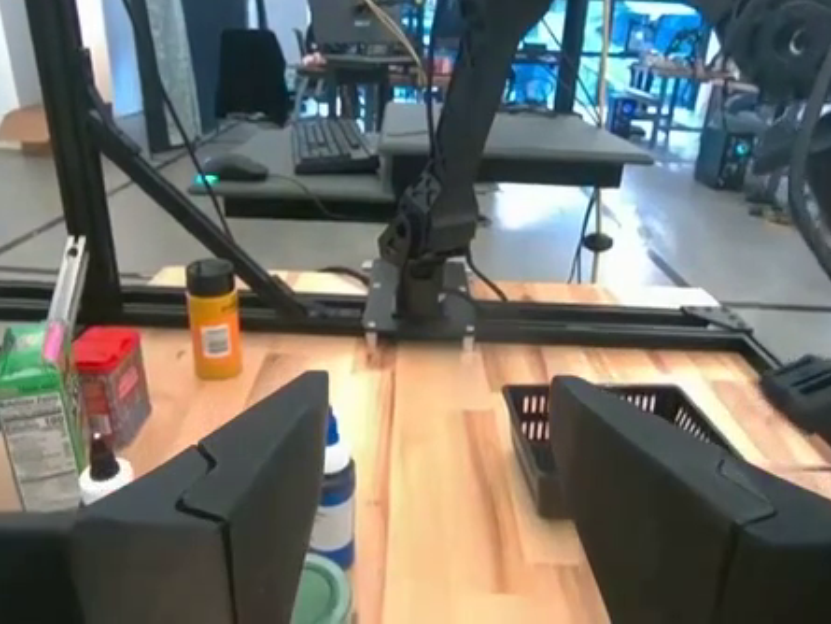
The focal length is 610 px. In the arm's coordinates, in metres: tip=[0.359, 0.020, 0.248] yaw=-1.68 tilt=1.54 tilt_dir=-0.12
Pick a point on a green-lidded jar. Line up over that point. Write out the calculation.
Green-lidded jar: pixel (322, 595)
Spot straight below the gripper: below the picture
Offset right in the picture ≈ -0.036 m
Offset up in the picture ≈ 0.092 m
Picture right, in the arm's axes = (cos(yaw), sin(yaw)) = (cos(-1.68), sin(-1.68)) = (-0.109, -0.994)
Picture up, in the arm's axes = (-sin(yaw), cos(yaw)) = (0.994, -0.109)
Move = offset right × picture right + offset up × picture up = -0.036 × (-0.109, -0.994) + 0.092 × (0.994, -0.109) = (0.095, 0.026) m
Goal = tip + move = (0.359, 0.020) + (0.095, 0.026) = (0.454, 0.046) m
Length of the move = √(0.095² + 0.026²) = 0.098 m
Already lined up (within 0.02 m)? 0.098 ≥ 0.02, so no
